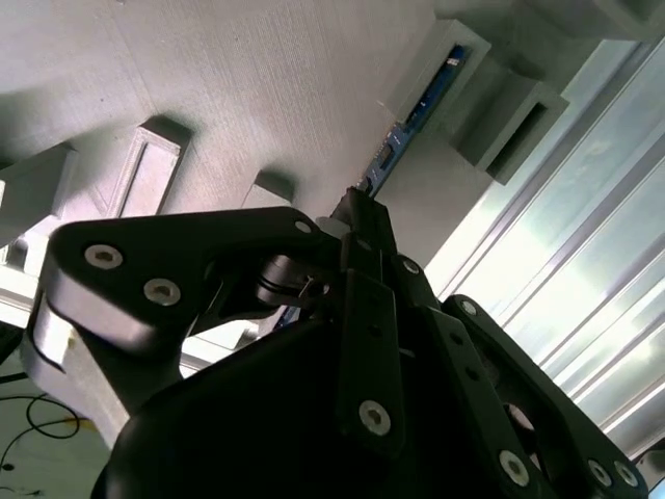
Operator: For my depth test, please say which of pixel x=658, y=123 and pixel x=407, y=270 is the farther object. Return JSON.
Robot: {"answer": "pixel x=658, y=123"}
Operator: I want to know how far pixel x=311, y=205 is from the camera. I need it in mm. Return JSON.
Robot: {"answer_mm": 182}
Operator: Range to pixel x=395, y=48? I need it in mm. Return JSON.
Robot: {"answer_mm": 152}
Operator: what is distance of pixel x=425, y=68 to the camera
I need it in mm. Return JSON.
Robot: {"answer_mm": 135}
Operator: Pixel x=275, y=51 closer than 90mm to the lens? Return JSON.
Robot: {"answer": false}
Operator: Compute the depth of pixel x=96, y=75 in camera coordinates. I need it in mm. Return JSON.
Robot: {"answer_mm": 153}
